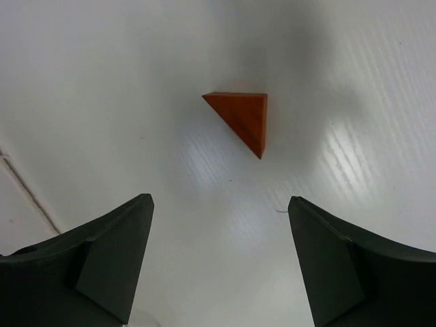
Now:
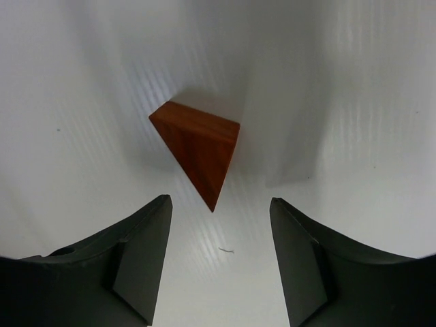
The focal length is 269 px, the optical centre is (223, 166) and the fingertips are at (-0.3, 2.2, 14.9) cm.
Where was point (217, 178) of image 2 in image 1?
[256, 127]
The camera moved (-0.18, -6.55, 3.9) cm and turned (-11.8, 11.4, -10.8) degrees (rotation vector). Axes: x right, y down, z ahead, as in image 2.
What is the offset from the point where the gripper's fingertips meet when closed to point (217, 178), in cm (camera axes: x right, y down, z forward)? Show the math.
Match in image 1: (256, 127)
Lens distortion: small
With the camera's turn undone = (256, 127) rotated by (11.8, -11.4, 10.8) degrees = (215, 71)
Parallax in y = 71 − 178 = -107 px
Pixels from centre = 71 − 166 = -95 px
Depth = (focal length × move down − pixels from centre × move ahead) / parallax = (269 × (-6.55) − (-95) × 3.9) / (-107) = (-1761.95 − (-370.5)) / (-107) = -1391.45 / (-107) = 13.0 cm
Right of the camera = (x − centre x) × depth / focal length = (217 − 223) × 13.0 / 269 = -0.3 cm
Down from the camera = (y − centre y) × depth / focal length = (178 − 166) × 13.0 / 269 = 0.6 cm
Offset = (right, down, depth) − fingertips = (-0.3, 0.6, 13.0) − (-0.3, 2.2, 14.9) = (0.0, -1.6, -1.9) cm
Between the fingers? no
